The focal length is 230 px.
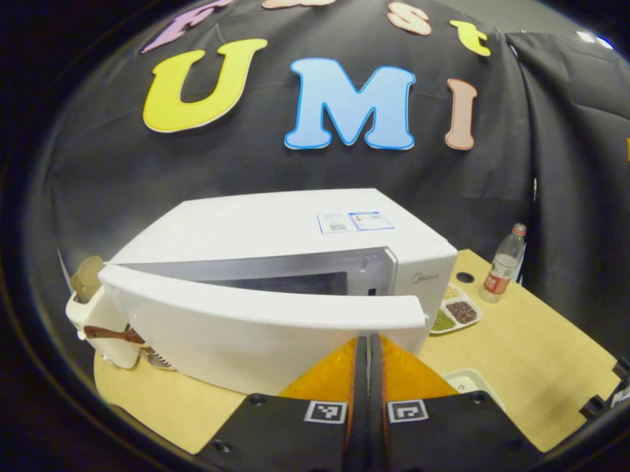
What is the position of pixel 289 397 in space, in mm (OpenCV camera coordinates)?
(-16, 77, 75)

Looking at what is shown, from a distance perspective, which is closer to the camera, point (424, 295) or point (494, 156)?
point (424, 295)

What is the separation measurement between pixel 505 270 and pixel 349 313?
49.8cm

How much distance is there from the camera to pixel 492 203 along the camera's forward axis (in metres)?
0.709

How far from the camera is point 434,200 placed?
68.1 cm

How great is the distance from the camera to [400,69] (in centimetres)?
47.8

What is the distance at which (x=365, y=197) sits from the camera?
16.74 inches

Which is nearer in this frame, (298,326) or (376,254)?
(298,326)

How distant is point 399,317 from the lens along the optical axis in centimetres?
12.7

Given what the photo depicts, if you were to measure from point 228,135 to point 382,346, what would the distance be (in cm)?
58.8

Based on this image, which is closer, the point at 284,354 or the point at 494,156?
the point at 284,354

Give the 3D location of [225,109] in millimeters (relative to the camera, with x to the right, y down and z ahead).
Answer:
(-244, -347, 457)

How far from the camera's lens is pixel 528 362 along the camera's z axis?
23.1cm

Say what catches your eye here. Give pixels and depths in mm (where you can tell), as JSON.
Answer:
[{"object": "white microwave", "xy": [282, 225], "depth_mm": 296}, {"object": "utensil holder", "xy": [149, 354]}, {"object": "plastic bottle", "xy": [502, 264], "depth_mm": 399}, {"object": "wooden table", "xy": [532, 354], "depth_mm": 245}]

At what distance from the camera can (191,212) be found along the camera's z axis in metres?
0.381

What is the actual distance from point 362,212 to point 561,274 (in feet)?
2.947

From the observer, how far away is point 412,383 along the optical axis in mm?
74
